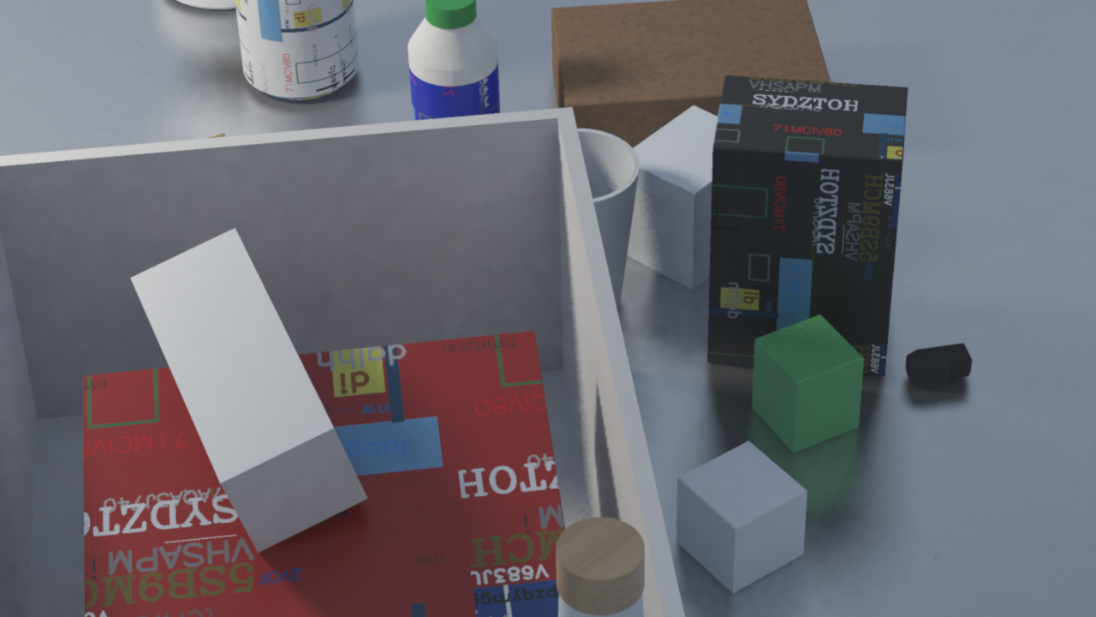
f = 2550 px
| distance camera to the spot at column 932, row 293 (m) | 1.43 |
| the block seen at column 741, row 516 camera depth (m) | 1.23 |
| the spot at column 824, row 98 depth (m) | 1.33 |
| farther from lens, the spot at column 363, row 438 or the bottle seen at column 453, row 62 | bottle seen at column 453, row 62 |
